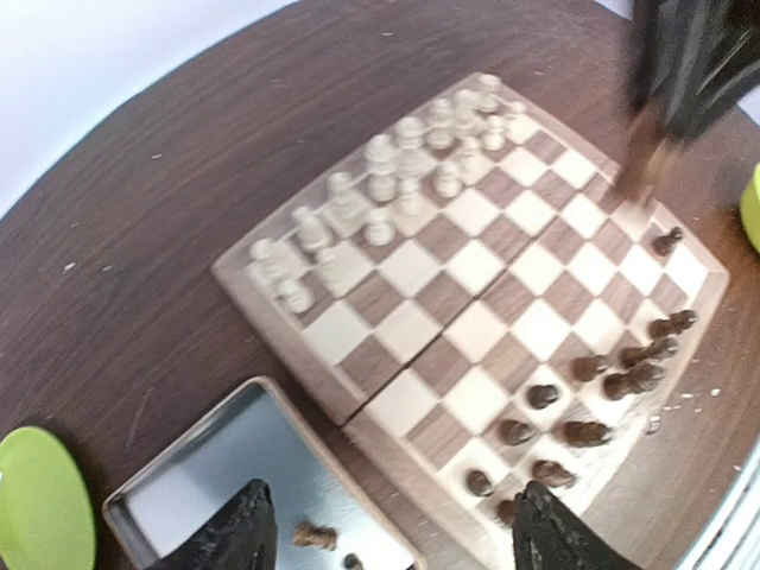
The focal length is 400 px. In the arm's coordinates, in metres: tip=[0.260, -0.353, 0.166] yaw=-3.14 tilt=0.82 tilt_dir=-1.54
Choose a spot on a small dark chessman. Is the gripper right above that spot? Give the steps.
Small dark chessman: at (663, 244)
Spot straight below the gripper: (401, 476)
Gap right in the picture ≈ 0.193 m
Gap up in the picture ≈ 0.145 m
Picture right, in the arm's axes = (cos(yaw), sin(yaw)) = (cos(-3.14), sin(-3.14)) = (-1.000, -0.002)
Picture up, in the arm's axes = (-sin(yaw), cos(yaw)) = (0.002, -1.000)
Move = gap right · picture right + gap up · picture up = 0.193 · (-1.000, -0.002) + 0.145 · (0.002, -1.000) = (-0.193, -0.145) m
Target = tip + move = (0.260, -0.353) + (-0.193, -0.145) = (0.067, -0.498) m
Length of the move = √((-0.193)² + (-0.145)²) = 0.241 m
Lined up (within 0.02 m)? 0.241 ≥ 0.02, so no
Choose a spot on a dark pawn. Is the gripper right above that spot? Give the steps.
Dark pawn: at (542, 397)
Spot straight below the gripper: (401, 476)
Gap right in the picture ≈ 0.077 m
Gap up in the picture ≈ 0.042 m
Picture right, in the arm's axes = (cos(yaw), sin(yaw)) = (cos(-3.14), sin(-3.14)) = (-1.000, -0.002)
Picture up, in the arm's axes = (-sin(yaw), cos(yaw)) = (0.002, -1.000)
Move = gap right · picture right + gap up · picture up = 0.077 · (-1.000, -0.002) + 0.042 · (0.002, -1.000) = (-0.077, -0.042) m
Target = tip + move = (0.260, -0.353) + (-0.077, -0.042) = (0.183, -0.395) m
Length of the move = √((-0.077)² + (-0.042)²) = 0.088 m
Lined up (within 0.02 m)? 0.088 ≥ 0.02, so no
